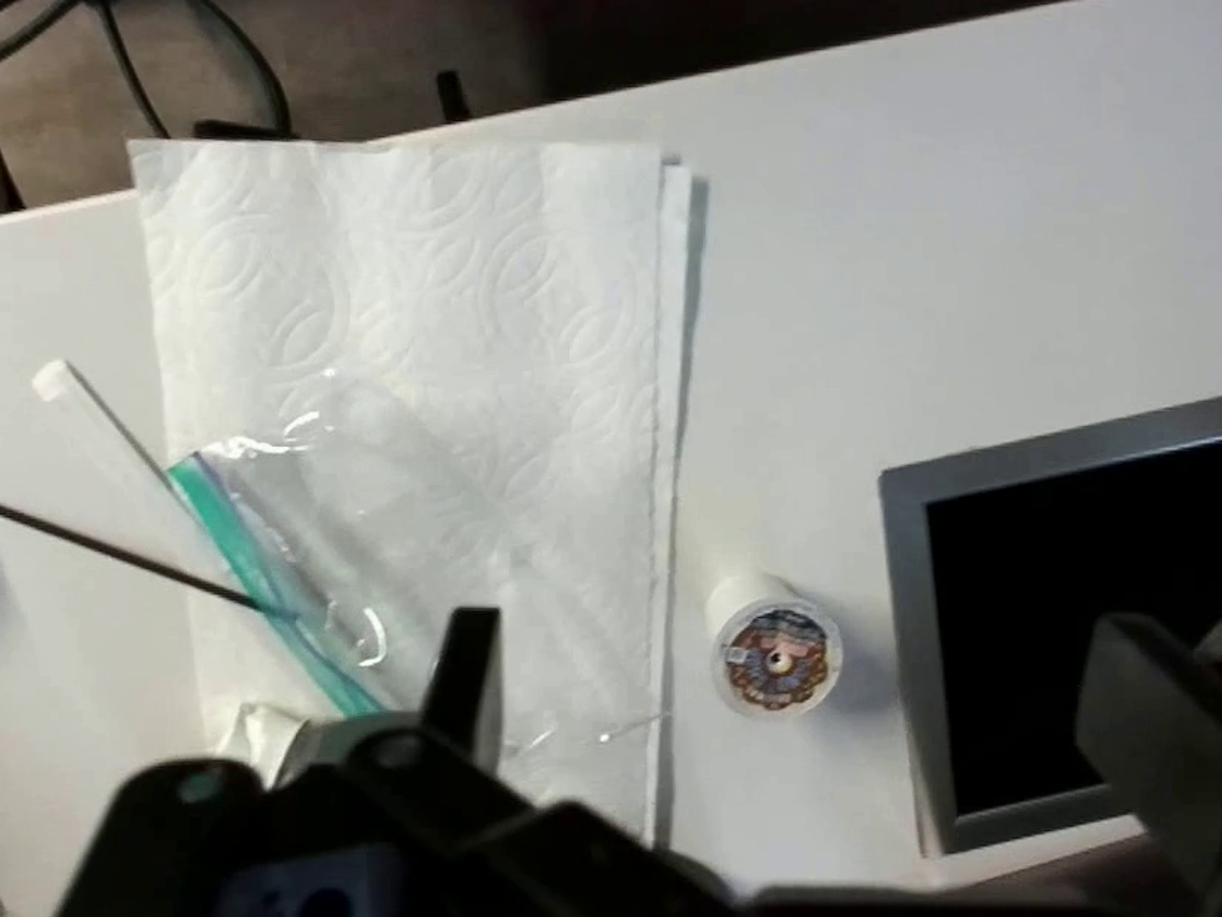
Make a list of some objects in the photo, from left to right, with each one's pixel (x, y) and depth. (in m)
- clear plastic zip bag: [311, 515], 0.406 m
- clear plastic wrapper: [355, 533], 0.410 m
- white paper towel: [524, 303], 0.389 m

